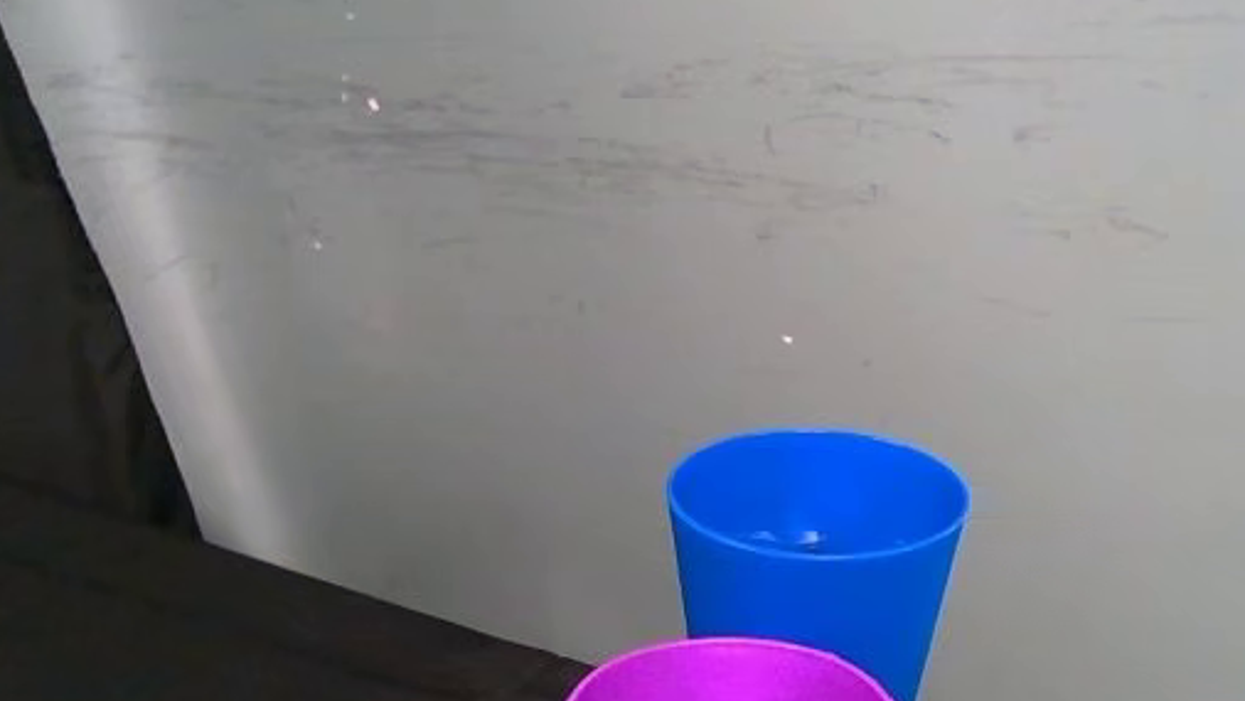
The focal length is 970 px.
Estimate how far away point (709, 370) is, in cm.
68.0
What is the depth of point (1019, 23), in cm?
50.0
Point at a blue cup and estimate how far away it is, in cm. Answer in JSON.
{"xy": [773, 515], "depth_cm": 22.5}
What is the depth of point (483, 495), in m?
0.847
